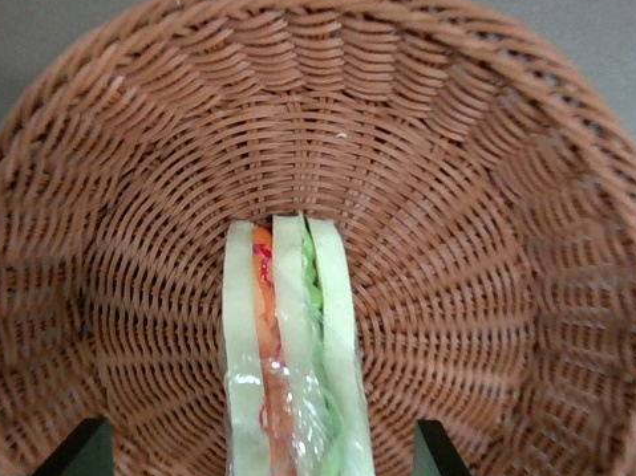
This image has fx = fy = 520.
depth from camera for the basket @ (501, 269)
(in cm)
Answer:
23.6
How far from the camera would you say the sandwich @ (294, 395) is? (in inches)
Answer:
7.1
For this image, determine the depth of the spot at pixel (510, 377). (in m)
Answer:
0.246
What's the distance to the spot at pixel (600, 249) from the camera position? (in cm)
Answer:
20.3
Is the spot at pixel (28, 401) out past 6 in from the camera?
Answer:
Yes.
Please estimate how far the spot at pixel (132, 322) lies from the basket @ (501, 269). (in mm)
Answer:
177
